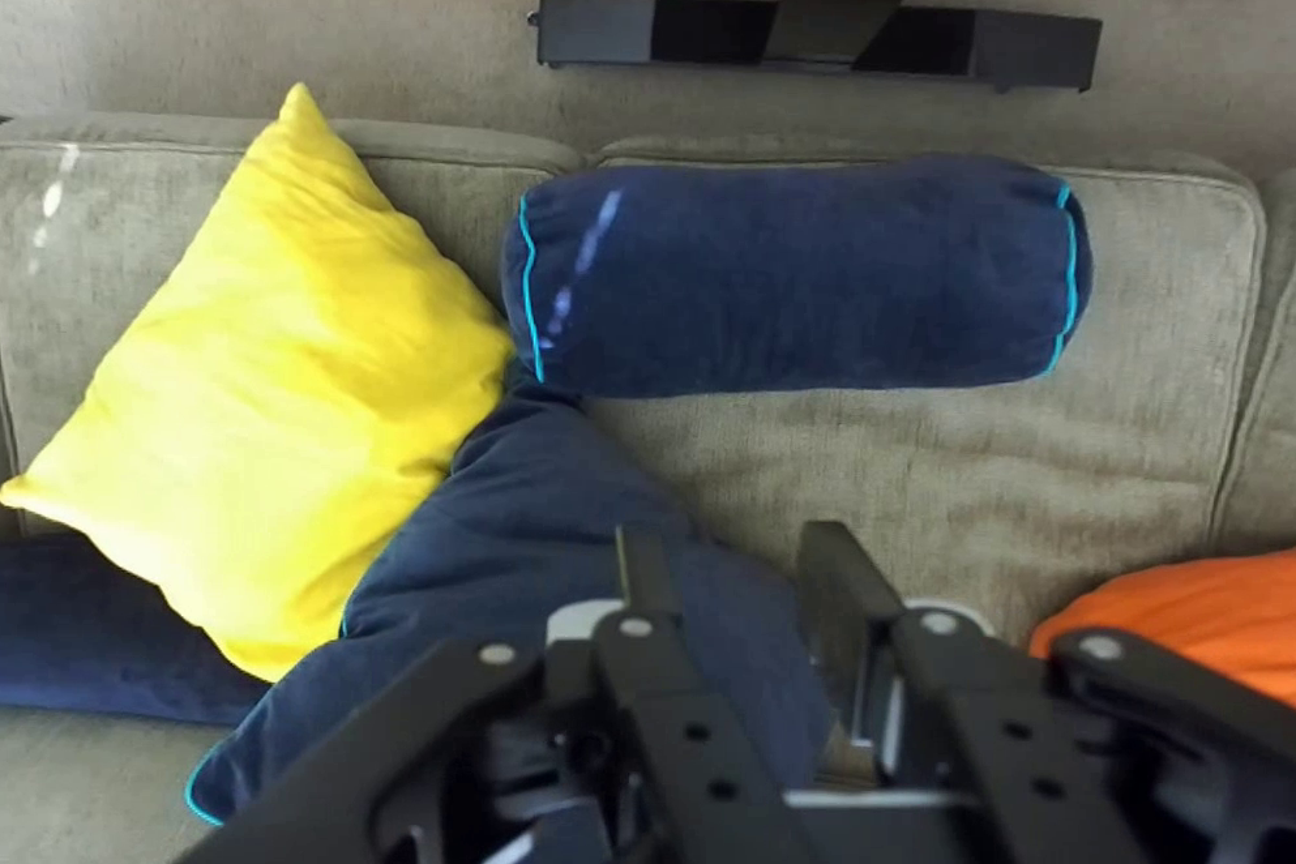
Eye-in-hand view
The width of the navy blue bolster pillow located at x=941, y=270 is 6 inches.
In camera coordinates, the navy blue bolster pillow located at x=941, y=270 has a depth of 26 inches.
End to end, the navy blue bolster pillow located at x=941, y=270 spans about 16 inches.
